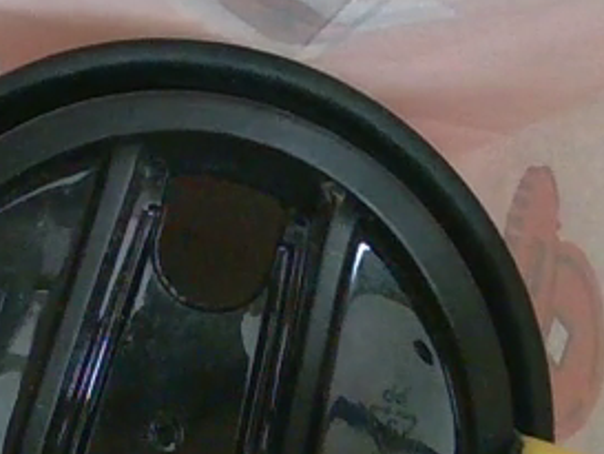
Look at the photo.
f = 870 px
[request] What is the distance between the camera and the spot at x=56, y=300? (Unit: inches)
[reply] 3.6
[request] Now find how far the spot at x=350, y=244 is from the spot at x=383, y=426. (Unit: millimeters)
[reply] 20
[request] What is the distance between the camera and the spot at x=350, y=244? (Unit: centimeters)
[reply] 9.9
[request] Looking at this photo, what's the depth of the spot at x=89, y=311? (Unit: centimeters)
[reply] 9.1
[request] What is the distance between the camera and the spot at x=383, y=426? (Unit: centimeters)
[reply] 9.8
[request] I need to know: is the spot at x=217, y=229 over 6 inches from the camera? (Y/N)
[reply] N
